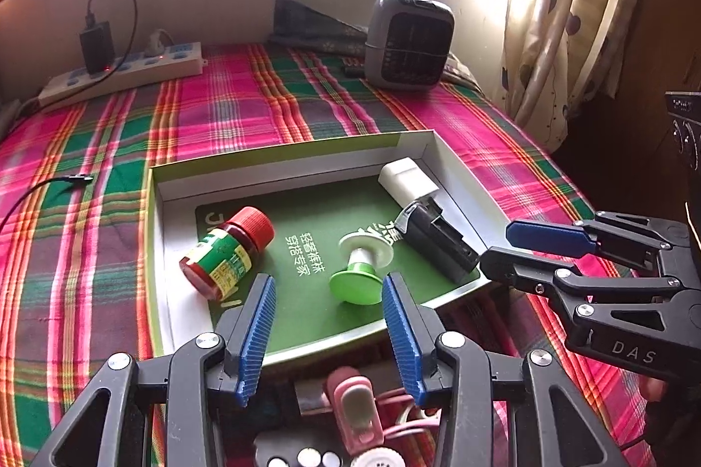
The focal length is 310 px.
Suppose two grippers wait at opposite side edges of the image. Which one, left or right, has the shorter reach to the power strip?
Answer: left
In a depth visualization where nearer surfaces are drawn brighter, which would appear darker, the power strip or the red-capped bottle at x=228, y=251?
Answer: the power strip
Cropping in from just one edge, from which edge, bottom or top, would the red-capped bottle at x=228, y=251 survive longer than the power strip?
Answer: top
